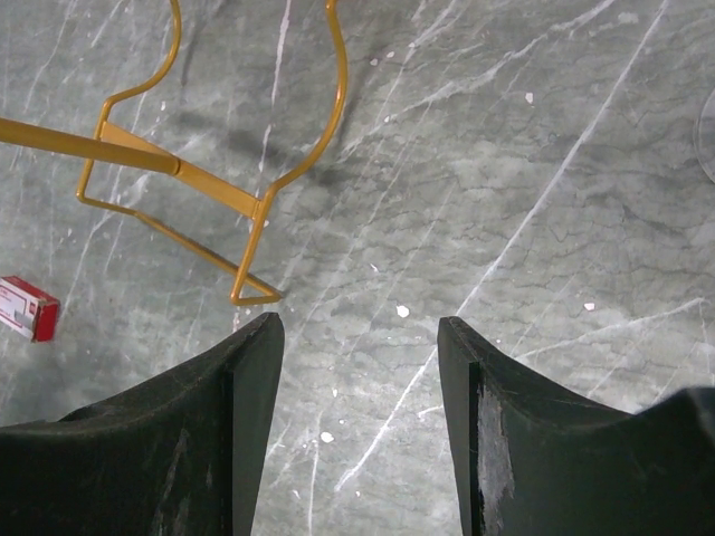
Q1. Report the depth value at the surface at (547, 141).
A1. 235 millimeters.

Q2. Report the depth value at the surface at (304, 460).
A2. 307 millimeters.

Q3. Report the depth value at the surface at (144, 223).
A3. 372 millimeters.

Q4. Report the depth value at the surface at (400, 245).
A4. 273 millimeters.

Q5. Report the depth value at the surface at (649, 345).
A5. 216 millimeters.

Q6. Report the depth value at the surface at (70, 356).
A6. 418 millimeters.

